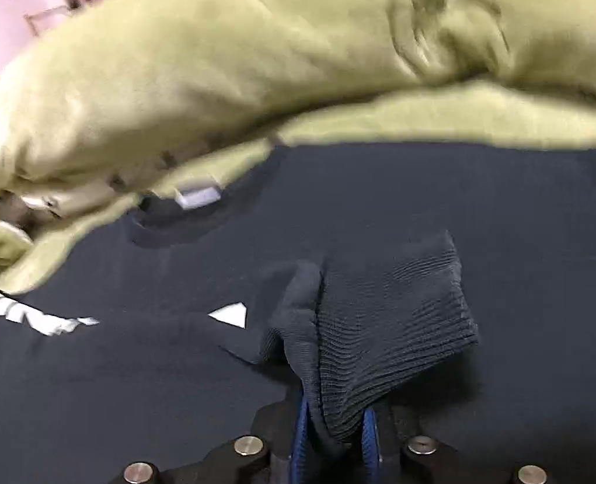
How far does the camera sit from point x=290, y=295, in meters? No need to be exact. 0.15 meters
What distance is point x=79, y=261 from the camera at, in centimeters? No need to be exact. 31 centimeters
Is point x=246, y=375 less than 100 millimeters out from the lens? no
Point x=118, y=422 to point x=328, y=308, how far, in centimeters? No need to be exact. 13 centimeters
